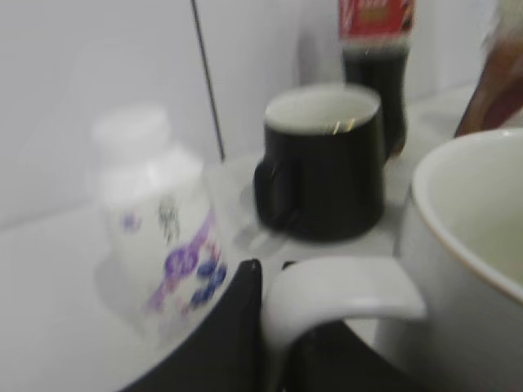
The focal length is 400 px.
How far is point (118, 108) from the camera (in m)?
0.35
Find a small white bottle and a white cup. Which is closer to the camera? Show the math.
Small white bottle: pixel (153, 198), depth ≈ 19.3 cm
White cup: pixel (445, 298), depth ≈ 7.0 cm
Depths: 7.0 < 19.3
Closer to the camera: white cup
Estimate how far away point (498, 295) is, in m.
0.06
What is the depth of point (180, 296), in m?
0.22
